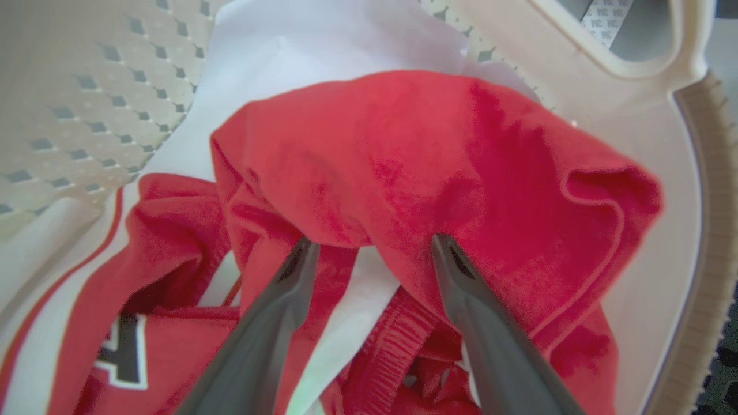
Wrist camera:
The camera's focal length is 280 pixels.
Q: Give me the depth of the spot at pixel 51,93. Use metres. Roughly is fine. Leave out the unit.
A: 0.10
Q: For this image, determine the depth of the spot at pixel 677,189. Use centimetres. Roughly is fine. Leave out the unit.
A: 11
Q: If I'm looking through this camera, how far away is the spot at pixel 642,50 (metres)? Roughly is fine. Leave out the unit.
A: 0.26
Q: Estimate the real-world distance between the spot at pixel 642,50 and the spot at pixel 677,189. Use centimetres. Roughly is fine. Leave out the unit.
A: 25
